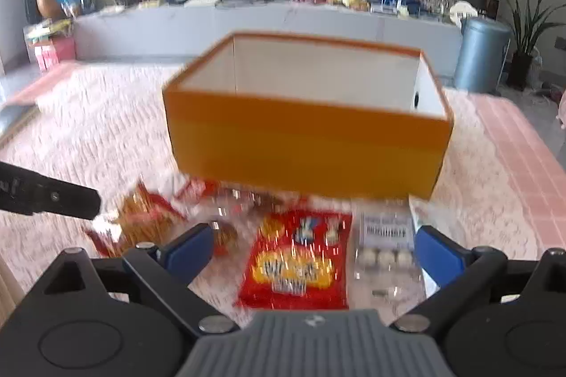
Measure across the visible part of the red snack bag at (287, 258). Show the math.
Actual size ≈ 8.0 cm
Edges: (250, 257), (345, 261)
Size in pixels = √((345 − 250)² + (261 − 257)²) = 95 px
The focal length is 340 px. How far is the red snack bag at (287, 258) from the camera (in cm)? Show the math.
Distance = focal length × actual size ÷ size in pixels = 340 × 8.0 ÷ 95 = 28.6 cm
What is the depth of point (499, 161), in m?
0.44
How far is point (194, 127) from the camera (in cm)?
33.3
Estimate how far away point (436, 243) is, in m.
0.11
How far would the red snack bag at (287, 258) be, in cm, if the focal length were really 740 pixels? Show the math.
Distance = focal length × actual size ÷ size in pixels = 740 × 8.0 ÷ 95 = 62.3 cm
